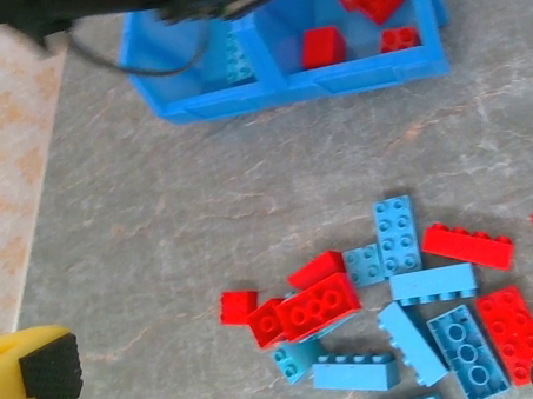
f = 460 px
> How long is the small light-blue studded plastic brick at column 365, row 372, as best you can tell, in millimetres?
68 millimetres.
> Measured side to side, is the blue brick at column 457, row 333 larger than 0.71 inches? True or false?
True.
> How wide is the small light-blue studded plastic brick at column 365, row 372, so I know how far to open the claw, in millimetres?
25 millimetres.
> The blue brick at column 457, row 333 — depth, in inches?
13.6 inches.
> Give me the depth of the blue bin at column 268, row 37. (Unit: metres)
0.403 metres.
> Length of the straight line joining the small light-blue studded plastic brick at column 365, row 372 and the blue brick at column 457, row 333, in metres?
0.077 metres.
